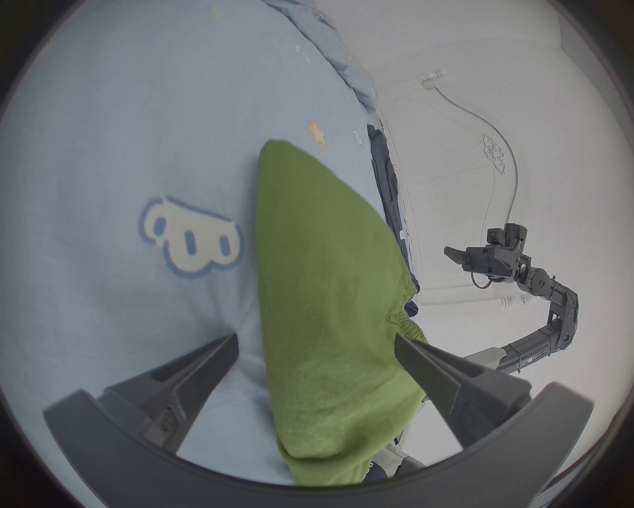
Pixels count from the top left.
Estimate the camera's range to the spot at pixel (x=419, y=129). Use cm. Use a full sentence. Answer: The distance between the lens and the spot at pixel (x=419, y=129) is 74.1 cm.
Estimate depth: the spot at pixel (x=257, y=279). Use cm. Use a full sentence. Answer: From the viewpoint of this photo, the spot at pixel (x=257, y=279) is 10.0 cm away.
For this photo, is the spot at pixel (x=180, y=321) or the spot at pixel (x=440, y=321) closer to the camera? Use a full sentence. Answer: Checking the spot at pixel (x=180, y=321) against the spot at pixel (x=440, y=321), the one with less depth is the spot at pixel (x=180, y=321).
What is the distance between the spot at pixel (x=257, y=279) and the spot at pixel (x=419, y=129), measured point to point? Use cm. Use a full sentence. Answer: A straight line from the spot at pixel (x=257, y=279) to the spot at pixel (x=419, y=129) would be 114.2 cm long.
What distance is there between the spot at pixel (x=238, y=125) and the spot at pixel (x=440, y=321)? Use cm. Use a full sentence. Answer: The distance of the spot at pixel (x=238, y=125) from the spot at pixel (x=440, y=321) is about 95.4 cm.
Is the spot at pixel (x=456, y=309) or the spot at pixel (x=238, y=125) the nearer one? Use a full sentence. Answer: Of the spot at pixel (x=238, y=125) and the spot at pixel (x=456, y=309), the one nearer the lens is the spot at pixel (x=238, y=125).
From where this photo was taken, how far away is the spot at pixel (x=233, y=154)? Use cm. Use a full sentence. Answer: From the look of it, the spot at pixel (x=233, y=154) is 9.6 cm from the camera.
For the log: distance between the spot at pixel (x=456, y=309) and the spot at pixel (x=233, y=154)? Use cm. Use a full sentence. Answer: The spot at pixel (x=456, y=309) and the spot at pixel (x=233, y=154) sit about 93.7 cm from each other.
